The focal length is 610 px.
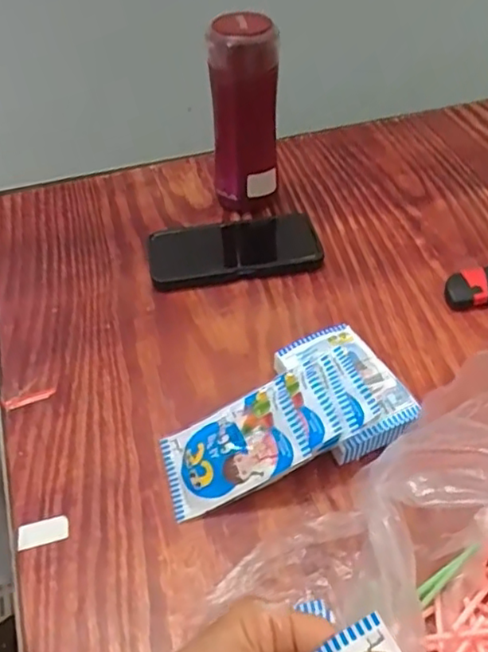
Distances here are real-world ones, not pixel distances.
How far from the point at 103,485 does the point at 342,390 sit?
0.596 ft

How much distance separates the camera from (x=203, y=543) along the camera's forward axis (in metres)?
0.405

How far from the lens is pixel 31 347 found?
20.97 inches

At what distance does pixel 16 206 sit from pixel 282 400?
422 millimetres

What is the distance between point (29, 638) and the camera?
14.49 inches

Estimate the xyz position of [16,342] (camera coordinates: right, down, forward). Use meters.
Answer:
(-0.200, 0.014, 0.543)

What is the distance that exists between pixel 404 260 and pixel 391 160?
18.3 cm

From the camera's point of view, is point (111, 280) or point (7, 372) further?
point (111, 280)

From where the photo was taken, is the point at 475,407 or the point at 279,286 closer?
the point at 475,407

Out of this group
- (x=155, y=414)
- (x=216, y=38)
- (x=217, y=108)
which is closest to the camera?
(x=155, y=414)

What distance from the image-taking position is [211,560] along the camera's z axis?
0.395 meters

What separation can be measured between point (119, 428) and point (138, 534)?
0.287 ft

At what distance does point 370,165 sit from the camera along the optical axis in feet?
2.381

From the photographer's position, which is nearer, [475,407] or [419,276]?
[475,407]

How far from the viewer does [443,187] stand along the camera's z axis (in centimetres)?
69.0

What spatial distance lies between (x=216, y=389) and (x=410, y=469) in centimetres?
21.8

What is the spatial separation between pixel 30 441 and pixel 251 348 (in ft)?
0.626

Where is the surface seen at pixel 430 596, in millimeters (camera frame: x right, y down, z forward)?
(111, 161, 362)

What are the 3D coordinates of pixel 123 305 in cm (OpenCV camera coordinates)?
(-11.0, -1.9, 56.1)

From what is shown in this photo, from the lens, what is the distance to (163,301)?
569 millimetres

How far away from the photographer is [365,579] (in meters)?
0.359

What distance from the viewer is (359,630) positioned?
0.282 meters

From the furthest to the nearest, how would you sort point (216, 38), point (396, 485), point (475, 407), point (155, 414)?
point (216, 38) > point (155, 414) > point (475, 407) > point (396, 485)
